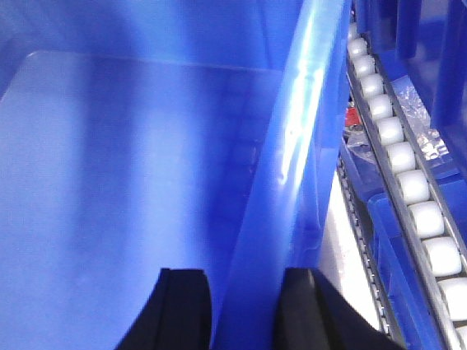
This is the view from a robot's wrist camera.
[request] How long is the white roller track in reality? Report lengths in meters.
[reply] around 0.032 m
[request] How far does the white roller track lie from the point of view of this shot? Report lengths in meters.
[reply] around 0.373 m
